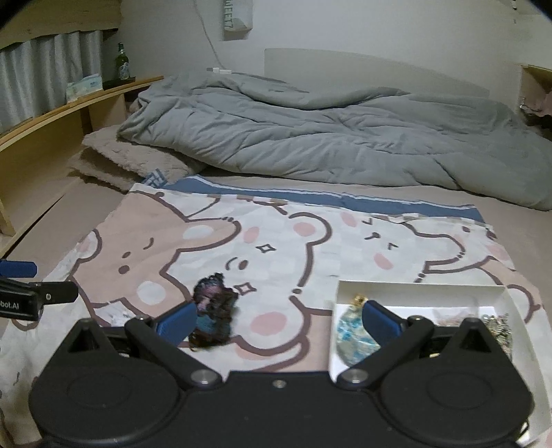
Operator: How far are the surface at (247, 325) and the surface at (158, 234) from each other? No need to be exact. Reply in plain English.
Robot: The distance from the surface at (247, 325) to the surface at (158, 234) is 31 centimetres.
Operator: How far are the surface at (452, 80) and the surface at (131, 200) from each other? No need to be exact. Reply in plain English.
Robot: The distance from the surface at (452, 80) to the surface at (131, 200) is 144 centimetres.
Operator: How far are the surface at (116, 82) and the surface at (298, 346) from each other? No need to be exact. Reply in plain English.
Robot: The distance from the surface at (116, 82) to the surface at (298, 346) is 134 centimetres.
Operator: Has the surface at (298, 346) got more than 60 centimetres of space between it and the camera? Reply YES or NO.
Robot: NO
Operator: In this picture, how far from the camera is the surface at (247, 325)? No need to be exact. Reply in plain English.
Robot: The camera is separated from the surface at (247, 325) by 35 centimetres.
